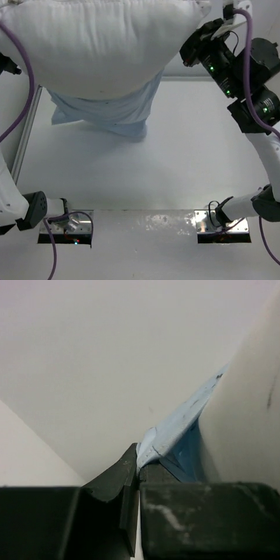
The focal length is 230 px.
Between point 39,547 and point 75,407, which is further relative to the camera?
point 75,407

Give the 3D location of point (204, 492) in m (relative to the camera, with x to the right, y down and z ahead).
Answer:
(0.009, 0.010, 0.032)

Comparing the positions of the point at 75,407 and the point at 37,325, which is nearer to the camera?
the point at 37,325

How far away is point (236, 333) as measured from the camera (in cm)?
64.9

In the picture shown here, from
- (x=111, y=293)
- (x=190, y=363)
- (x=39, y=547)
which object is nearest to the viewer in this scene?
(x=39, y=547)

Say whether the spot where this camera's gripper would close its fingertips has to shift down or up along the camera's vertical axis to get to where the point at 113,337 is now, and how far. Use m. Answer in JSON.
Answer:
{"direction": "up", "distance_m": 0.231}

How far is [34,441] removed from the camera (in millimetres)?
690

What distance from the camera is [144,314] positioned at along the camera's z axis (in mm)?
572

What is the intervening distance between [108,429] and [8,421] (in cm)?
29.4

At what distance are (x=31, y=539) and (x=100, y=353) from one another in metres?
0.622

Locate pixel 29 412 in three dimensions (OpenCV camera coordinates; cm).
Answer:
(-32.3, -2.3, 68.2)

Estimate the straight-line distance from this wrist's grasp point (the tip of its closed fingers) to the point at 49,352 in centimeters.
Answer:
52.9

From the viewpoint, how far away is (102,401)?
2.326 feet

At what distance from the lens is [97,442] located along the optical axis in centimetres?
81.1

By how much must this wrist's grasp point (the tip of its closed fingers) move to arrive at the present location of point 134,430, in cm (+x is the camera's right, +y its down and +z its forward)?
(-1.9, 1.8, 65.8)

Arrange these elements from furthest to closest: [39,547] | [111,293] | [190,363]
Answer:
1. [190,363]
2. [111,293]
3. [39,547]

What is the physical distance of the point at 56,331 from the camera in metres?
0.559

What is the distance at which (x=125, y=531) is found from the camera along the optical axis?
0.219 ft

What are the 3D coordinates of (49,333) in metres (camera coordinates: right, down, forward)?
(-0.217, -0.209, 0.558)

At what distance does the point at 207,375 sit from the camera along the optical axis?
2.371ft

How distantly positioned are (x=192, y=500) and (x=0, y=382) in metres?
0.696

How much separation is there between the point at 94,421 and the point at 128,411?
0.388 feet

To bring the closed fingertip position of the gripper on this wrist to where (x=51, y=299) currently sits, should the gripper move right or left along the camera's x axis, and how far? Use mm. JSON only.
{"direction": "left", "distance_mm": 197}

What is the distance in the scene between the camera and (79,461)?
33.41 inches

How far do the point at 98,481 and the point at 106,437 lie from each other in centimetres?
72.5

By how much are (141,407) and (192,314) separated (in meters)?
0.316
